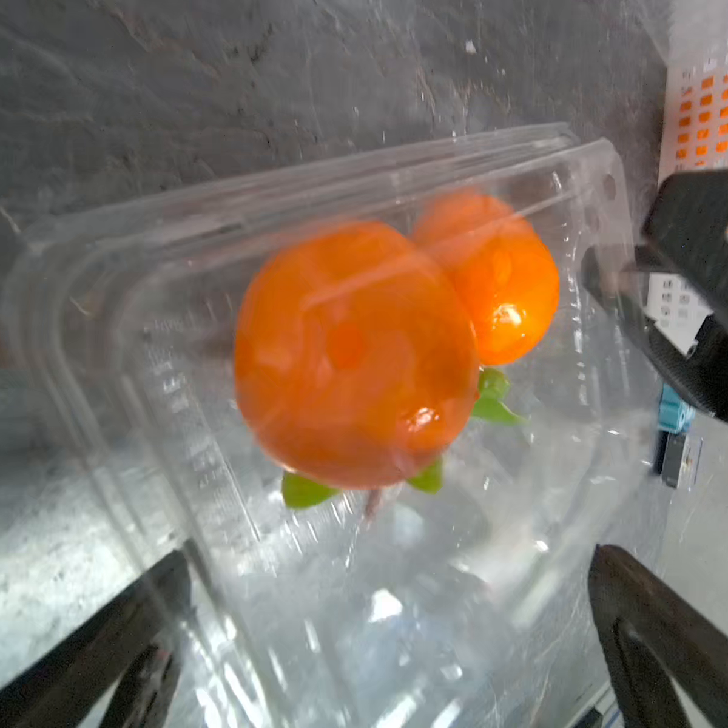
### how much to move the arm left or right and up or down so it lines up with the container near column 402, row 615
Reply in plain English.
0.4 cm right and 12.3 cm down, then it's aligned.

### How far is the container near column 402, row 615 beyond where the jaws currently end, along the gripper axis? Reply in plain English.
Looks like 6.8 cm.

